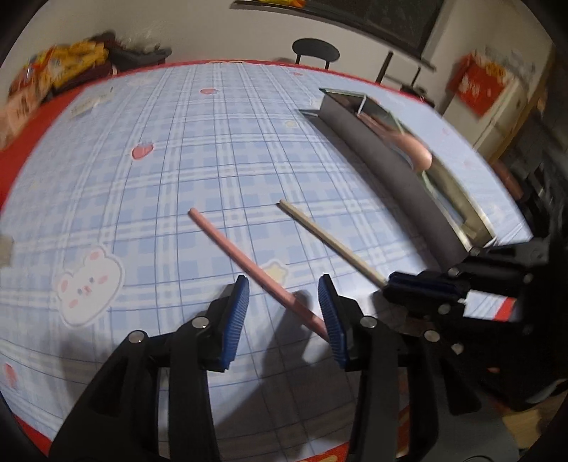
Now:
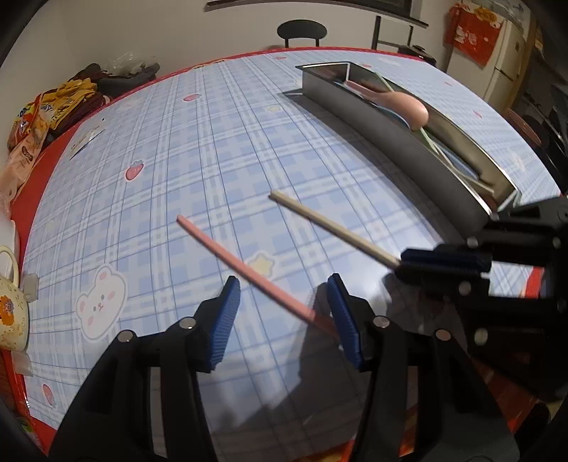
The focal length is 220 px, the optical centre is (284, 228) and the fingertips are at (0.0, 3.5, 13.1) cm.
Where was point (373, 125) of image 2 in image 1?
[381, 160]
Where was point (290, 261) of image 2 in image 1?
[302, 273]
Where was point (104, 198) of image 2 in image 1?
[104, 171]
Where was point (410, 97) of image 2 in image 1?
[417, 142]
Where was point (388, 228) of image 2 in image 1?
[386, 256]
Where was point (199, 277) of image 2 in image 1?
[211, 276]
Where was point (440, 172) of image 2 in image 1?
[432, 212]
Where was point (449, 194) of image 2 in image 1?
[437, 232]
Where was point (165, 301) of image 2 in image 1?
[170, 296]
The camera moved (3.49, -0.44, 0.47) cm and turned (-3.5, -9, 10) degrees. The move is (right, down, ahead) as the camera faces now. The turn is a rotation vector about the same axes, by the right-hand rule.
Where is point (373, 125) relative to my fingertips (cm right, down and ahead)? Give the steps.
Match in image 1: (381, 160)
Lens distortion: significant, but it mostly cancels in the depth
Corrected for the turn = (381, 160) rotated by (3.5, 9, -10) degrees = (412, 118)
Shift in x = 412 - 373 = 39 px
Pixels from centre = 412 - 284 = 128 px
Depth = (focal length · move right - pixels from centre · move ahead) / shift = (220 · 3.49 - 128 · 0.47) / 39 = (767.8 - 60.16) / 39 = 707.64 / 39 = 18.1 cm
Right of the camera ≈ 8.6 cm
Down from the camera ≈ -9.8 cm
From the fingertips = (right, down, depth) - fingertips = (8.6, -9.8, 18.1) - (0.0, 3.5, 13.1) = (8.6, -13.3, 5.0) cm
Is that point where the fingertips would close? no
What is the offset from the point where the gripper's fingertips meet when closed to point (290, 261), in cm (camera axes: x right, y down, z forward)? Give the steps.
Match in image 1: (302, 273)
Lens distortion: small
Corrected for the turn = (302, 273) rotated by (3.5, 9, -10) degrees = (344, 253)
Shift in x = 344 - 290 = 54 px
Pixels from centre = 344 - 284 = 60 px
Depth = (focal length · move right - pixels from centre · move ahead) / shift = (220 · 3.49 - 60 · 0.47) / 54 = (767.8 - 28.2) / 54 = 739.6 / 54 = 13.7 cm
Right of the camera = (x - centre x) · depth / focal length = (290 - 284) · 13.7 / 220 = 0.4 cm
Down from the camera = (y - centre y) · depth / focal length = (261 - 228) · 13.7 / 220 = 2.1 cm
From the fingertips = (right, down, depth) - fingertips = (0.4, 2.1, 13.7) - (0.0, 3.5, 13.1) = (0.4, -1.4, 0.6) cm
Is that point where the fingertips would close? maybe
